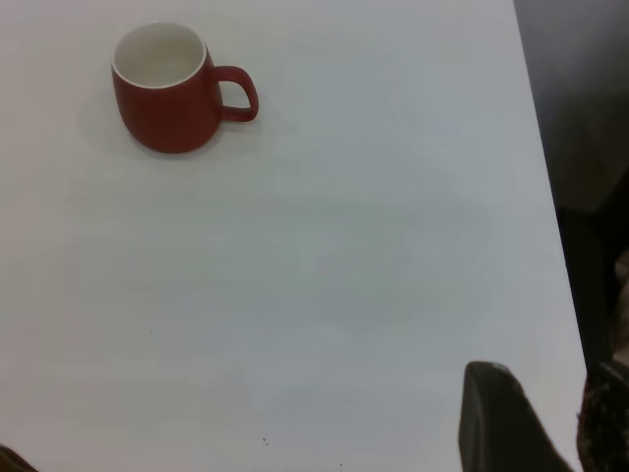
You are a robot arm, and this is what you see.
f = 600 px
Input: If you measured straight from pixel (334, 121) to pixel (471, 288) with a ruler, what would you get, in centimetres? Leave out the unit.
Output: 21.4
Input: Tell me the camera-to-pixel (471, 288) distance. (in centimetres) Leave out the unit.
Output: 51.6
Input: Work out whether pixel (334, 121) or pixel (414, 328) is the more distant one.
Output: pixel (334, 121)
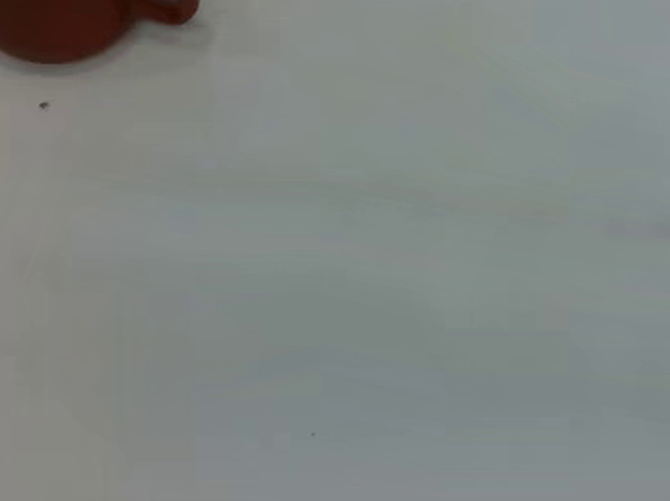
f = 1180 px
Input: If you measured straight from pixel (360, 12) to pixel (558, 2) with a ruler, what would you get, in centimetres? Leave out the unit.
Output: 10.3
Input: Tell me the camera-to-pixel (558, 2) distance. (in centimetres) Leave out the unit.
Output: 61.0
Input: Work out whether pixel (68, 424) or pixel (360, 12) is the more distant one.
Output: pixel (360, 12)
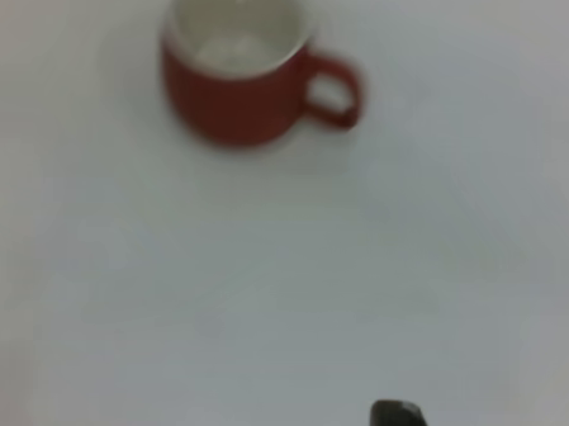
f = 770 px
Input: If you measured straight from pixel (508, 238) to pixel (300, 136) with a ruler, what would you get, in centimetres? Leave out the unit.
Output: 14.6
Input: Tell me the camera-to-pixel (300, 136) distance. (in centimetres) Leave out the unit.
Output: 50.2
